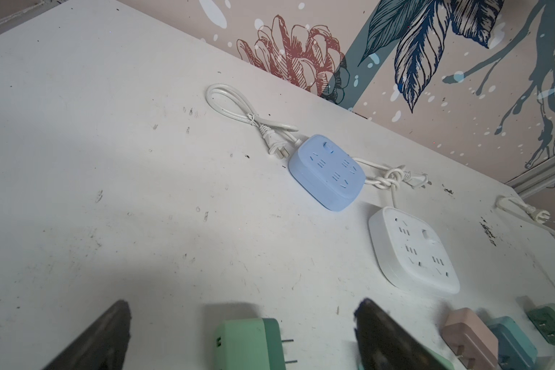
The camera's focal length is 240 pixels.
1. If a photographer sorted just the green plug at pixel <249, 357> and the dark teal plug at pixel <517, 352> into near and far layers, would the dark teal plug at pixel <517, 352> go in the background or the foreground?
the background
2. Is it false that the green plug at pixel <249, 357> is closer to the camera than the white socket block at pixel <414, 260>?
no
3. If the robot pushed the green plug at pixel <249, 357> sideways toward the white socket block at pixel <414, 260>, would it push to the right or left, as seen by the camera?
right
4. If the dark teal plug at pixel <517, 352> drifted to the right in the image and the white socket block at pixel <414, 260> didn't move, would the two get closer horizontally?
no
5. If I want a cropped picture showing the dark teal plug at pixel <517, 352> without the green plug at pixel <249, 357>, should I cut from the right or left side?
left
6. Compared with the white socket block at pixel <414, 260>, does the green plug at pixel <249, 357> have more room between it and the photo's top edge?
yes
